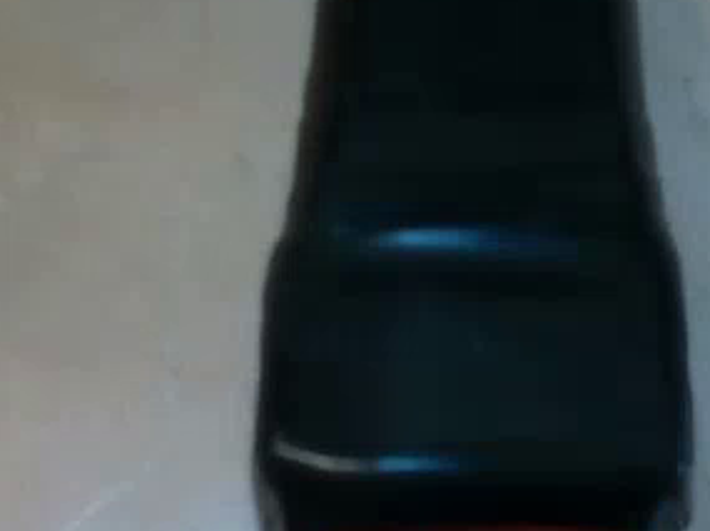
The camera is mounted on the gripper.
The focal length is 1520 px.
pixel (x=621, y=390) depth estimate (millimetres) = 90
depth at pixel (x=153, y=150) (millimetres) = 142
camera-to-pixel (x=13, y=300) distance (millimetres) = 138
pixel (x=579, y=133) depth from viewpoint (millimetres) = 99
